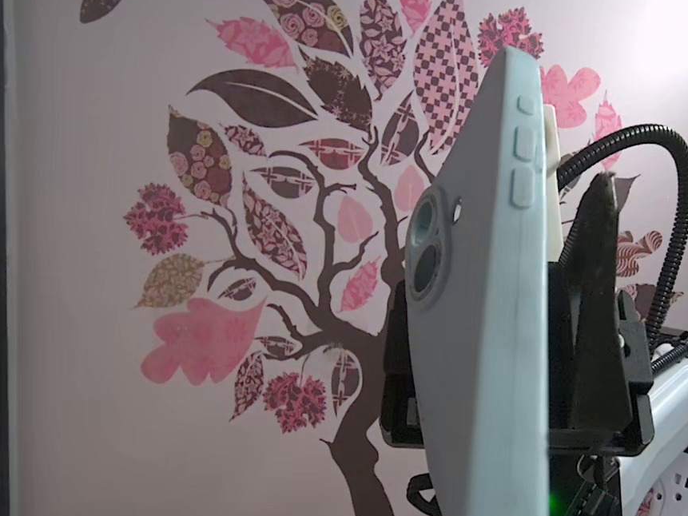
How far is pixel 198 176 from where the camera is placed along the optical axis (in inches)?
32.50

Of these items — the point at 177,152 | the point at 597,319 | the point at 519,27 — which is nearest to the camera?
the point at 597,319

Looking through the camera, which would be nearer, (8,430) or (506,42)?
(506,42)

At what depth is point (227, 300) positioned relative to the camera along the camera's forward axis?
2.692 feet

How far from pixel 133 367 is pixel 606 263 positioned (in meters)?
0.80

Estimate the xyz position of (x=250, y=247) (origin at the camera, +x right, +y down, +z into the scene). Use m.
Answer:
(-0.118, -0.012, 0.813)

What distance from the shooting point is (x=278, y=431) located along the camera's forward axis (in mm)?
806

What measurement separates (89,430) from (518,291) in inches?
35.12

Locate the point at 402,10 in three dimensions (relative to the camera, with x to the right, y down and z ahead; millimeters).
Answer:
(90, -318, 767)

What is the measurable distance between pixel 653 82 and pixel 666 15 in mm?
89

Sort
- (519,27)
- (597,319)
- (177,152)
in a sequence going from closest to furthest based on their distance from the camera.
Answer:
1. (597,319)
2. (519,27)
3. (177,152)

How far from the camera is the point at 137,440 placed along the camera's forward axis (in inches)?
33.37

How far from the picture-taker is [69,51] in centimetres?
85.5

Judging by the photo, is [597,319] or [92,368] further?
[92,368]

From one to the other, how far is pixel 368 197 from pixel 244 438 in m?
0.37

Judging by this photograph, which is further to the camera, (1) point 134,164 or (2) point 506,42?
(1) point 134,164

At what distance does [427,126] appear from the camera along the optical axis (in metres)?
0.76

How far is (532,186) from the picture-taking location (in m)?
0.10

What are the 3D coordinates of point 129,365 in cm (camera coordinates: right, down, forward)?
(-28.7, 14.6, 85.0)

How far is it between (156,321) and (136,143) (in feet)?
0.76

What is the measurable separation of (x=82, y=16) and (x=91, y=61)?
5.5 cm

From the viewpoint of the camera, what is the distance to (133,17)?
0.84 meters

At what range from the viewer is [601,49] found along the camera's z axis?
0.71 metres
